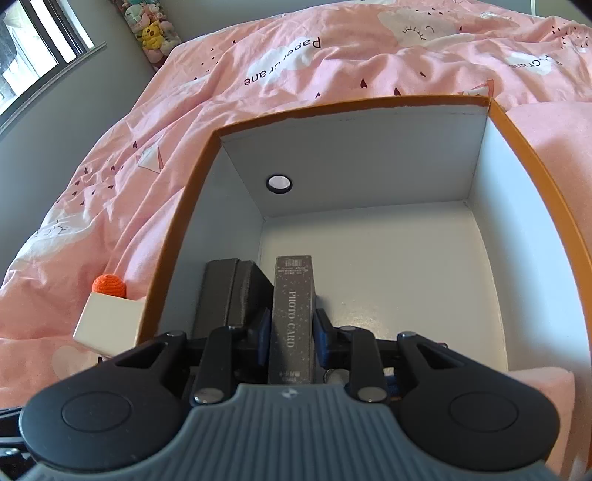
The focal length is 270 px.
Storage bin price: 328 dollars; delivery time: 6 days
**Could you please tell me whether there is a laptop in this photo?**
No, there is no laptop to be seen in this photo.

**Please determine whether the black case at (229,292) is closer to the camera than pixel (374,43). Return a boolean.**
true

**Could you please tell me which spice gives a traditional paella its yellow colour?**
Saffron

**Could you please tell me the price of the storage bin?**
The storage bin costs 328 dollars.

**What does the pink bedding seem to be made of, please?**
Soft woven fabric

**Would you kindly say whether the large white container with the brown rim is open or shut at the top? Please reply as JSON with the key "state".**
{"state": "open"}

